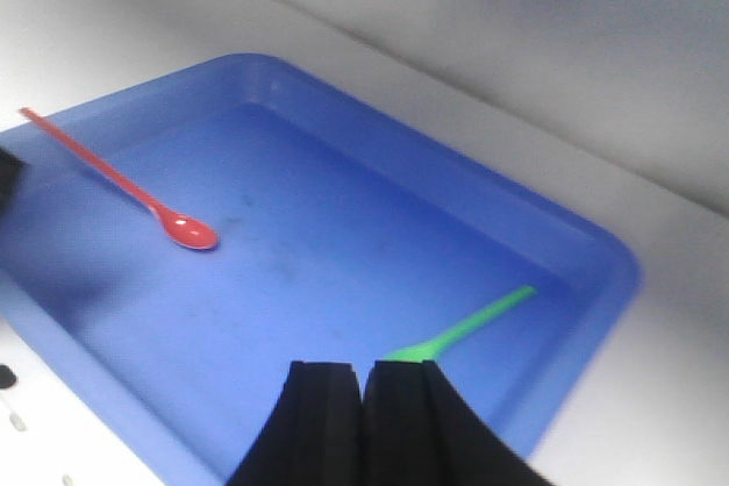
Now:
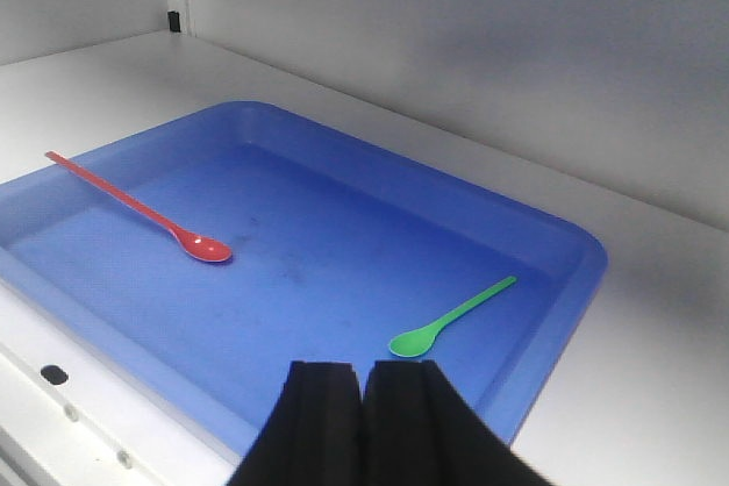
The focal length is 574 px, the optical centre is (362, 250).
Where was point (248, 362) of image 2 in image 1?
[220, 375]
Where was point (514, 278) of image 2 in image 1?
[534, 289]
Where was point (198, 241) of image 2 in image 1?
[181, 222]
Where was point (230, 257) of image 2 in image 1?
[216, 244]
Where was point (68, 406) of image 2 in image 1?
[13, 415]
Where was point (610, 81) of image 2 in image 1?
[670, 59]
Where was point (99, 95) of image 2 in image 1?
[95, 36]
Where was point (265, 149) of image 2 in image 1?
[270, 112]
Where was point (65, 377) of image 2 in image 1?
[14, 379]
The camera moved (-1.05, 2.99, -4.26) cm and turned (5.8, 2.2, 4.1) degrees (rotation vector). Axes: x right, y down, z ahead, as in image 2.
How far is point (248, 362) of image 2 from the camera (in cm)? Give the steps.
Match in image 1: (220, 375)
Lens distortion: small
With the camera's turn undone = (220, 375) rotated by (-5.8, -2.2, -4.1) degrees = (204, 450)
Parallax in y = 450 - 362 = 88 px
Pixels from centre = 450 - 250 = 200 px
Depth = (focal length · move down - pixels from centre · move ahead) / parallax = (574 · 2.99 - 200 · (-4.26)) / 88 = (1716.26 - (-852)) / 88 = 2568.26 / 88 = 29.2 cm
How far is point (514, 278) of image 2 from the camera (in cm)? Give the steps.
Match in image 1: (534, 289)
Lens distortion: small
With the camera's turn undone = (534, 289) rotated by (-5.8, -2.2, -4.1) degrees = (516, 335)
Parallax in y = 335 - 278 = 57 px
Pixels from centre = 335 - 250 = 85 px
Depth = (focal length · move down - pixels from centre · move ahead) / parallax = (574 · 2.99 - 85 · (-4.26)) / 57 = (1716.26 - (-362.1)) / 57 = 2078.36 / 57 = 36.5 cm
